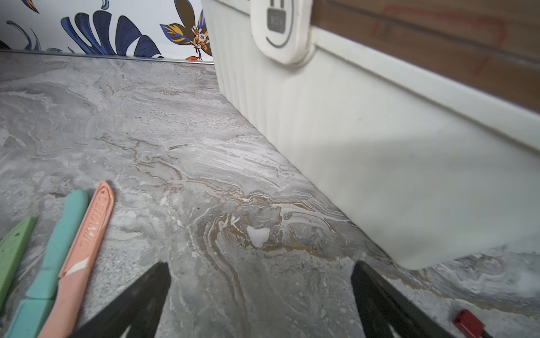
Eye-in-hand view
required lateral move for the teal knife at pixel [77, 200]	left
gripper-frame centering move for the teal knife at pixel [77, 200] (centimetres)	left 18.1, then down 2.3
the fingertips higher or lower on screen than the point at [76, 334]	higher
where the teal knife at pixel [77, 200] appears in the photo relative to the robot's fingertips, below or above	above
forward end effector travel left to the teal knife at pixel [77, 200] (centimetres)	8.6
